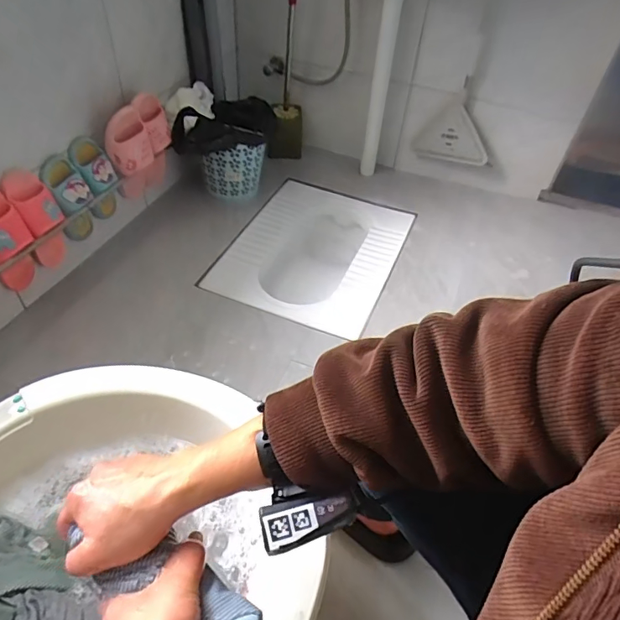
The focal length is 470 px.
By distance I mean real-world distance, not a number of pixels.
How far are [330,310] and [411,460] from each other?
33.58 inches

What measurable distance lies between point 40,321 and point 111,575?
78.3 cm

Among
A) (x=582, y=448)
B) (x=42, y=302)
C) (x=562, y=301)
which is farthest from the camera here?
(x=42, y=302)

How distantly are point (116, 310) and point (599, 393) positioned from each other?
1.025 m

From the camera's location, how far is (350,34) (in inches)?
56.04

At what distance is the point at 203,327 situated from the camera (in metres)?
1.101

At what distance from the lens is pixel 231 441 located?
36.1 centimetres

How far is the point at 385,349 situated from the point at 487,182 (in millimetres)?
1362

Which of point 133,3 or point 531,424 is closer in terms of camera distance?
point 531,424

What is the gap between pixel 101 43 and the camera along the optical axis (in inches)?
40.30

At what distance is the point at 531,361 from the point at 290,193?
1.300m

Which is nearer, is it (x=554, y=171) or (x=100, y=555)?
(x=100, y=555)

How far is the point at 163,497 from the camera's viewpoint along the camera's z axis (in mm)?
352

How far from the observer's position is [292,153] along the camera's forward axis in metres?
1.596

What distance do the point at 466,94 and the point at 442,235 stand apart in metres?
0.432

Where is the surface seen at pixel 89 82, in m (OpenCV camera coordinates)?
(-0.483, -0.497, 1.031)

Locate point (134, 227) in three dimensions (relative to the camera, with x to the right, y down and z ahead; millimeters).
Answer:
(-455, -213, 1223)

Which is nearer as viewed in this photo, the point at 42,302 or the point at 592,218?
the point at 42,302

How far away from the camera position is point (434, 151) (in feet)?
4.969

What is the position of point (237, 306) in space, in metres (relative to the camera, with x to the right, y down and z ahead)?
(-0.177, -0.008, 1.157)

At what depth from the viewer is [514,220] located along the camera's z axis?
4.734 feet

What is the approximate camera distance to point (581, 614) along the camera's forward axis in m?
0.176

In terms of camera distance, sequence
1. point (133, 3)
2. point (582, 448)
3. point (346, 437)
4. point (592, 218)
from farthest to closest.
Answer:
1. point (592, 218)
2. point (133, 3)
3. point (346, 437)
4. point (582, 448)
